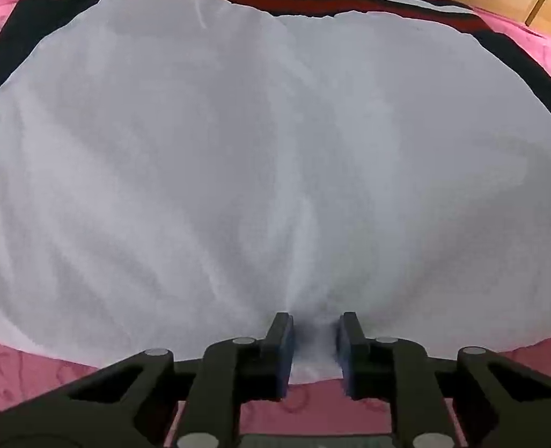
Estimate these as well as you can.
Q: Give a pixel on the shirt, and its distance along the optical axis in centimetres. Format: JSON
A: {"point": [239, 161], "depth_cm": 18}
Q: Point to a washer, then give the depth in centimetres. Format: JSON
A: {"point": null, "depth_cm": null}
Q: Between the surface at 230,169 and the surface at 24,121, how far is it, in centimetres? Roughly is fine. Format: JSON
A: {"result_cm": 12}
